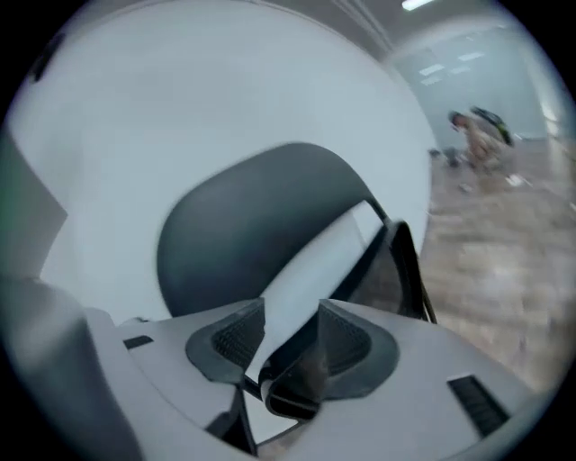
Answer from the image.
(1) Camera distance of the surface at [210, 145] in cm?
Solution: 20.4 centimetres
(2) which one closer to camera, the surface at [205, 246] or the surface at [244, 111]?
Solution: the surface at [205, 246]
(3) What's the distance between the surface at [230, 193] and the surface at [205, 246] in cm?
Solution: 8.0 centimetres
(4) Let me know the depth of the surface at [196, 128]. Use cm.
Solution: 18.8 centimetres
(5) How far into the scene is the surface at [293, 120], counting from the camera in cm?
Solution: 29.6 centimetres
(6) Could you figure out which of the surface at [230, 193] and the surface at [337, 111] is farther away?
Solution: the surface at [337, 111]
